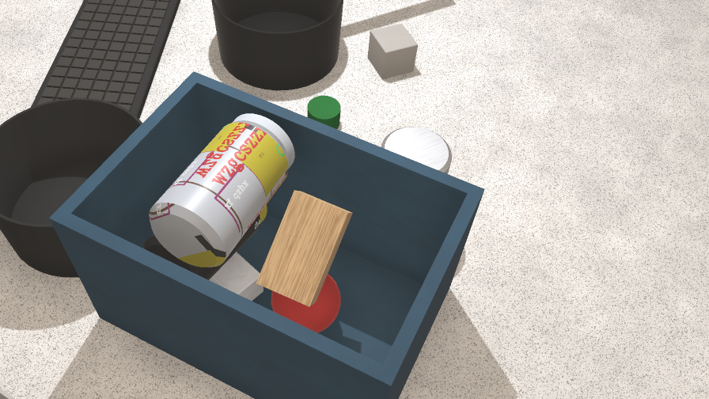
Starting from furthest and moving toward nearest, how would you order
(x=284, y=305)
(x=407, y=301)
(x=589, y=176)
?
(x=589, y=176)
(x=407, y=301)
(x=284, y=305)

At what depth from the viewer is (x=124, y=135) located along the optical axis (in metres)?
0.745

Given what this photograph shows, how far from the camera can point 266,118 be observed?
60.3 cm

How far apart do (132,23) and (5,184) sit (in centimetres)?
31.2

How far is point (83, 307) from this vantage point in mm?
670

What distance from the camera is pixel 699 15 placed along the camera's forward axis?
1.043 m

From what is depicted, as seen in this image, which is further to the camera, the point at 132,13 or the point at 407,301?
the point at 132,13

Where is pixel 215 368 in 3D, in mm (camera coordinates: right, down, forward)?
(-128, 156, 613)

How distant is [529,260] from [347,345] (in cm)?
23.1

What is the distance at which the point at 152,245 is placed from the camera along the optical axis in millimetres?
592

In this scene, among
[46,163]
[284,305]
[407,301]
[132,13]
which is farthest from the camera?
[132,13]

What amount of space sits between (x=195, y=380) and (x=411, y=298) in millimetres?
232

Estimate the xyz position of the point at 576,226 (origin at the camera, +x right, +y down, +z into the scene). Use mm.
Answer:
(258, 32, 774)

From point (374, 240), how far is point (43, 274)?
0.346 m

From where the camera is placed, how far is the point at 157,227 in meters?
0.548

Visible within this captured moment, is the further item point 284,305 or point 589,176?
point 589,176

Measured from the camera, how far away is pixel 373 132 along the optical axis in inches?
33.22

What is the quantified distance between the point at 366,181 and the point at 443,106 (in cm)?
29.6

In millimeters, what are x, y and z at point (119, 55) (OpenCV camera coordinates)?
(-310, -190, 876)

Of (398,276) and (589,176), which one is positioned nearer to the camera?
(398,276)

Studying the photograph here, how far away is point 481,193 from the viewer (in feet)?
1.885

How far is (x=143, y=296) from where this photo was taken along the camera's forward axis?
0.561 meters

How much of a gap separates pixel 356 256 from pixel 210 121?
21.1 cm
